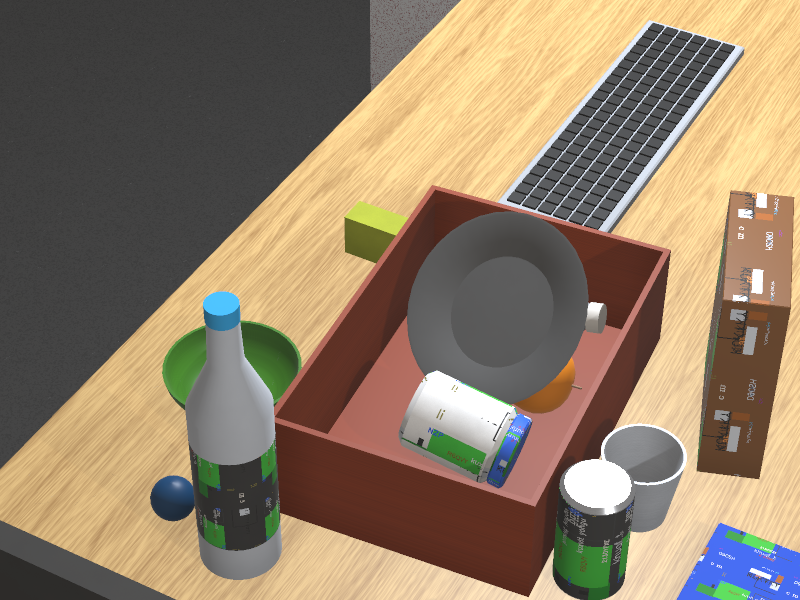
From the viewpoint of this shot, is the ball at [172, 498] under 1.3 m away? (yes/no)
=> No
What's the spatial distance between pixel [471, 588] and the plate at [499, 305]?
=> About 0.30 m
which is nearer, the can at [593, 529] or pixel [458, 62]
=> The can at [593, 529]
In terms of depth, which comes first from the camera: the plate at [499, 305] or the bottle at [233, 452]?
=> The bottle
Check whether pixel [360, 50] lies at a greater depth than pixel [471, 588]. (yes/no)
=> Yes
